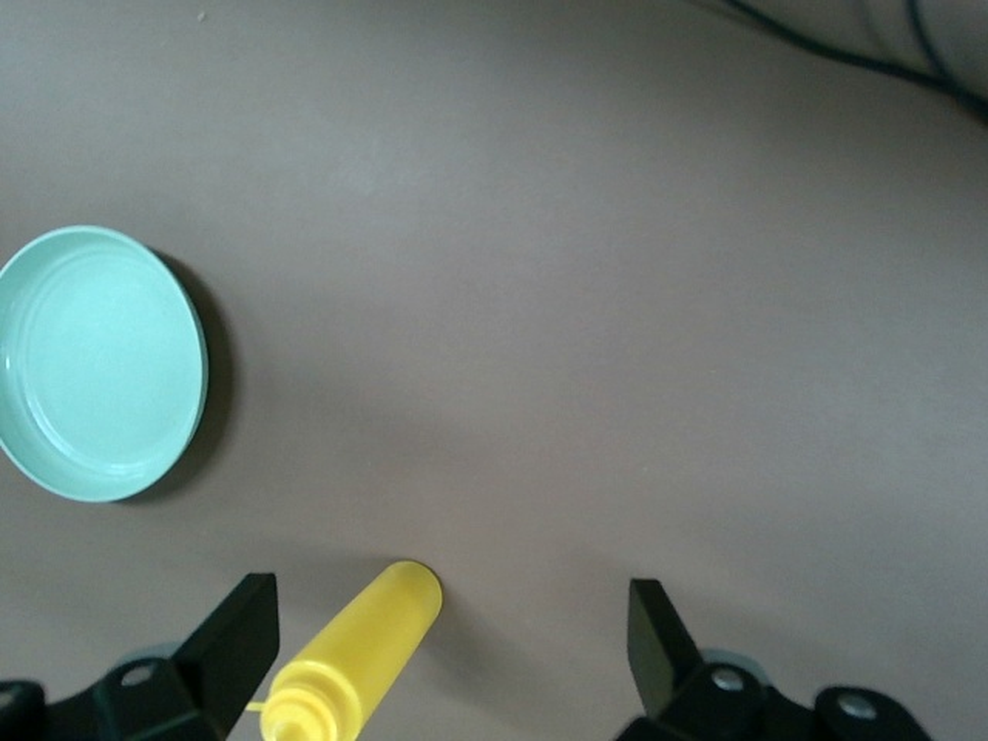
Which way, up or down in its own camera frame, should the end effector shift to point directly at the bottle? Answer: Go down.
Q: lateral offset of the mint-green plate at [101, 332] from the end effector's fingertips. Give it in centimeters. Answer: Looks like 28.6 cm to the left.
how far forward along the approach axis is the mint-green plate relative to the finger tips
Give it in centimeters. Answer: 29.5 cm more.
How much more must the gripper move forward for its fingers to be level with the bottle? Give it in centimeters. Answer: Approximately 9.6 cm.
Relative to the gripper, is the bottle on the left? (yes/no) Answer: yes
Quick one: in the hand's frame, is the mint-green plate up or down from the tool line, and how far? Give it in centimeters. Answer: A correction of 5.7 cm up.
